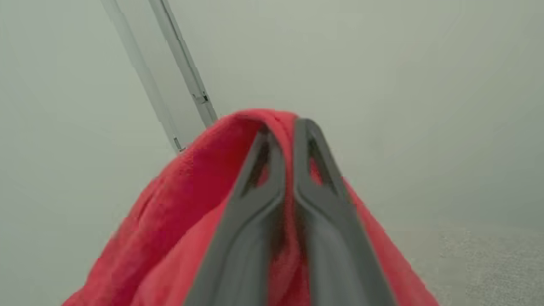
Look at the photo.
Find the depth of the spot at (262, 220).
~0.08 metres
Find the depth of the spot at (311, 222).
~0.08 metres
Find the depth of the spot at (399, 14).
~0.68 metres
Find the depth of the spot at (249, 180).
~0.09 metres
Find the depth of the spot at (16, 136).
~0.76 metres
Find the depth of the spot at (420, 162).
~0.81 metres
